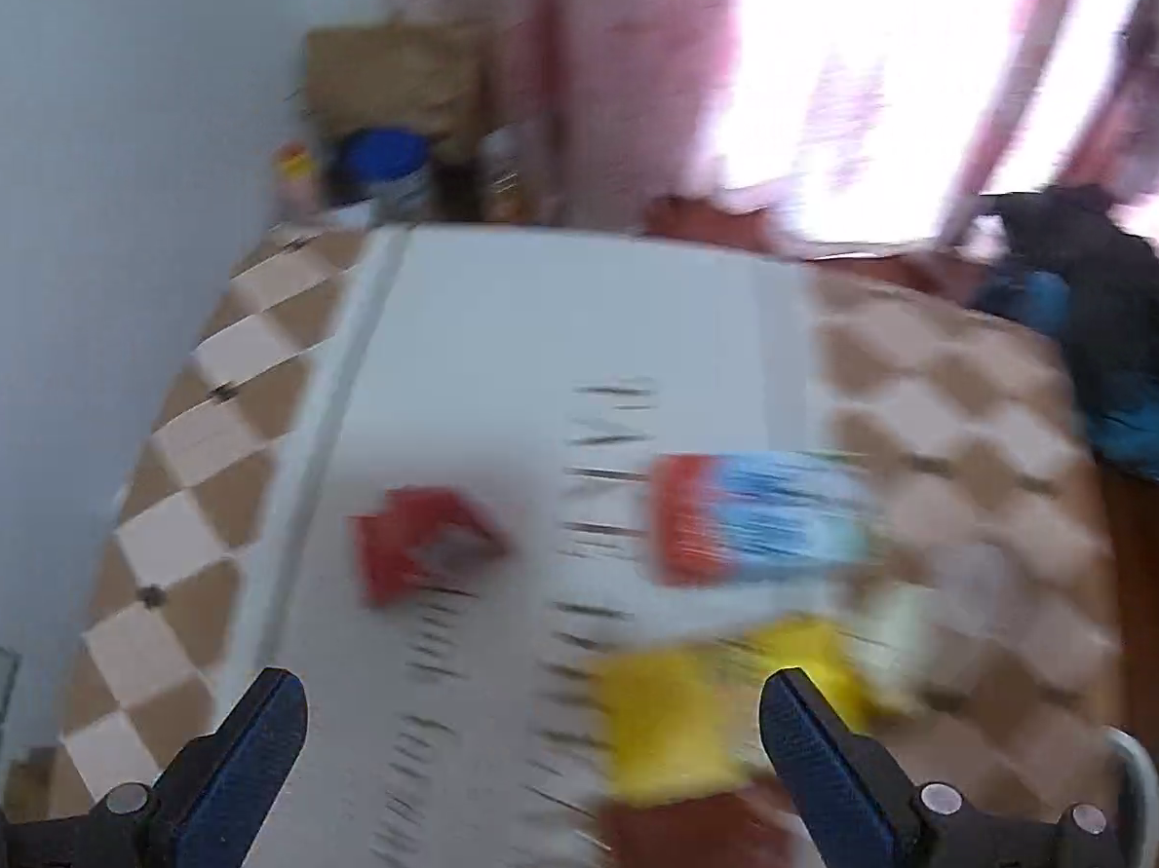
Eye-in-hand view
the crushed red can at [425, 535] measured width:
2.5 inches
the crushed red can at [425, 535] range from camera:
10.9 inches
